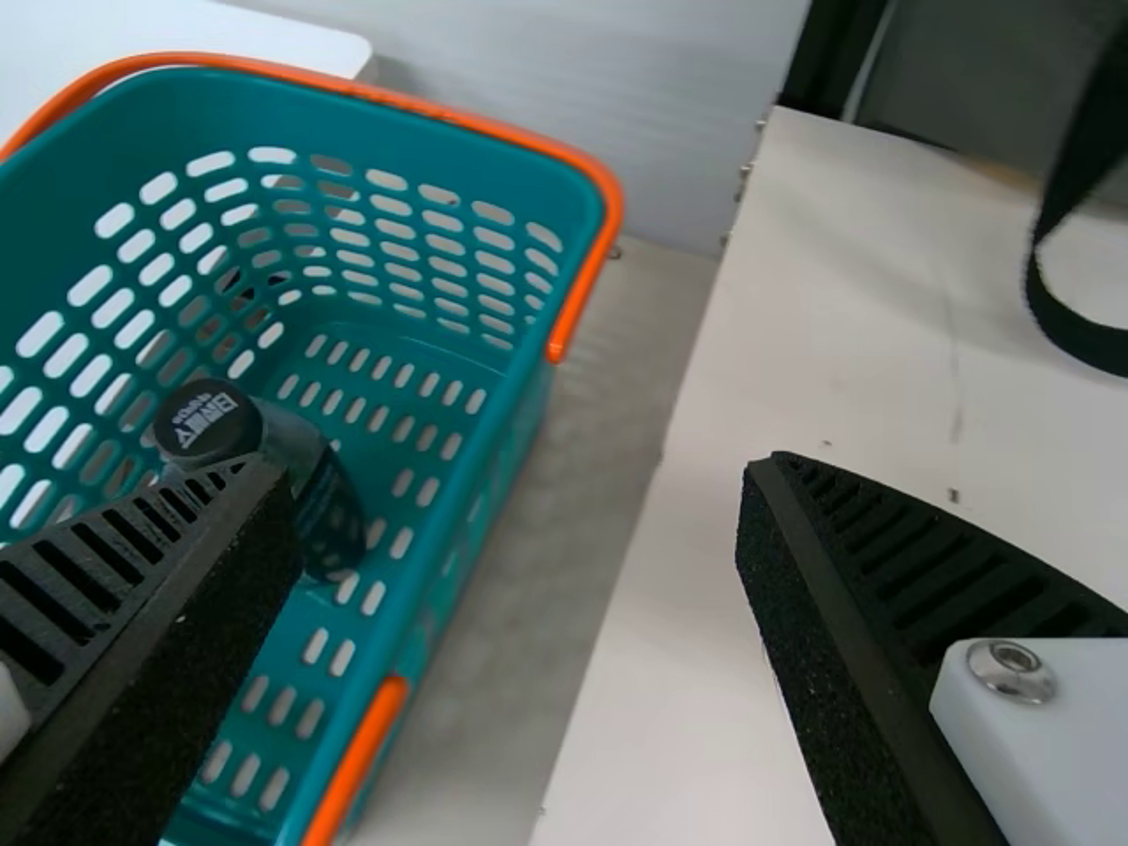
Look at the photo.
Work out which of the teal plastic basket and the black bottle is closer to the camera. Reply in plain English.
Of the teal plastic basket and the black bottle, the camera is closer to the black bottle.

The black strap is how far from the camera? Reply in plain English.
The black strap appears at a camera distance of 22 centimetres.

